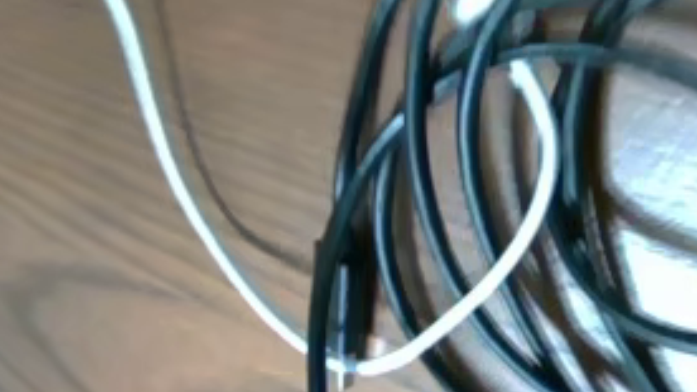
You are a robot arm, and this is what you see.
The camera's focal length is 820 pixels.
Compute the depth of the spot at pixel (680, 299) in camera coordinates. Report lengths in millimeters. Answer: 160 mm.
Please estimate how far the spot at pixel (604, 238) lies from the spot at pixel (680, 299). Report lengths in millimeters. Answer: Estimated: 20 mm.
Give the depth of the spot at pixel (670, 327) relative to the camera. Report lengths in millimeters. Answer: Around 161 mm.
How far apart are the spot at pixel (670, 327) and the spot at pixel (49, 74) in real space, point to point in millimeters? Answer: They're about 210 mm apart.
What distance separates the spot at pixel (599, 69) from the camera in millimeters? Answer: It's about 160 mm away.
